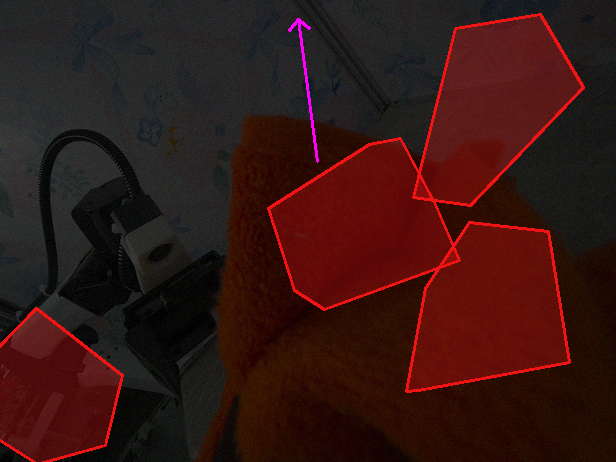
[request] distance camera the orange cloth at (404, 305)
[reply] About 6.0 cm
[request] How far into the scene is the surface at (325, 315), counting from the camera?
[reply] About 6.4 cm
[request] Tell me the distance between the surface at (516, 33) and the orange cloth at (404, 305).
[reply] About 64.1 cm
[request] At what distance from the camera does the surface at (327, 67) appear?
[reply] About 78.2 cm
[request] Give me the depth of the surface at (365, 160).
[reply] About 7.5 cm
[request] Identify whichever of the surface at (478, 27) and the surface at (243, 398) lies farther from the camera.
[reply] The surface at (478, 27)
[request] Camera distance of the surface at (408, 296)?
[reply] About 6.1 cm
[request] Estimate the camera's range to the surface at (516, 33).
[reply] About 51.5 cm
